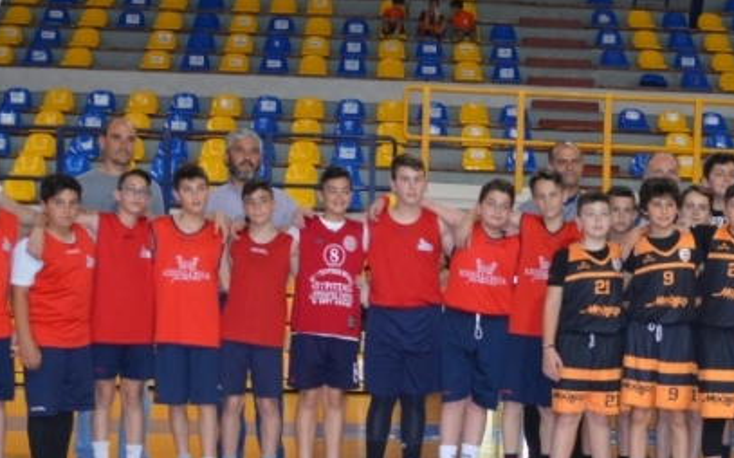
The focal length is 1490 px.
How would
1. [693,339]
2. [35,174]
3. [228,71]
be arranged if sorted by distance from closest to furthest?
[693,339] < [35,174] < [228,71]

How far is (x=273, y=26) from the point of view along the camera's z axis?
21.2 meters

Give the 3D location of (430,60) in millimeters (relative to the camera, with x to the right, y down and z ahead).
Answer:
(865, -2303, 20418)

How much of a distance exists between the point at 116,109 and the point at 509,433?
11387 mm

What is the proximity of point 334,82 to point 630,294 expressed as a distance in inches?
478

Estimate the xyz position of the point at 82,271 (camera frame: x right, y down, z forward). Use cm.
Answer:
(-152, 23, 801)

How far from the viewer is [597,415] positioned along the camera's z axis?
25.6 ft

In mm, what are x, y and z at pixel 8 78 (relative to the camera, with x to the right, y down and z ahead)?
(-4699, -1972, 19738)

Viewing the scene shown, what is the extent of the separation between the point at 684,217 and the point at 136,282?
303 cm

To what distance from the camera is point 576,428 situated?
7.82 m

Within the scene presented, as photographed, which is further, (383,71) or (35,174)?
(383,71)

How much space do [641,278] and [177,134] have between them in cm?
712

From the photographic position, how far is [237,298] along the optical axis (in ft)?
26.7

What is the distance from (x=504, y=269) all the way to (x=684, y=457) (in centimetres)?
139

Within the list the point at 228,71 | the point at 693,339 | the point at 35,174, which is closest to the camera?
the point at 693,339

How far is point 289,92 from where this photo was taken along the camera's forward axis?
1963 cm

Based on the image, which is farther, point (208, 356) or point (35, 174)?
point (35, 174)

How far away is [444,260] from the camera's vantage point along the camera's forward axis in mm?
9278

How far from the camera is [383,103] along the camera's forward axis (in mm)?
17488

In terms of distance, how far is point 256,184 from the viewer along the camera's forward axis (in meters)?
8.10

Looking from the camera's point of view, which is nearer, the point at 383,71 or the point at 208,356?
the point at 208,356

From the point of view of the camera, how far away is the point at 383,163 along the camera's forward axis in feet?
50.4

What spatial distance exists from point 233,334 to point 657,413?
2.33 meters
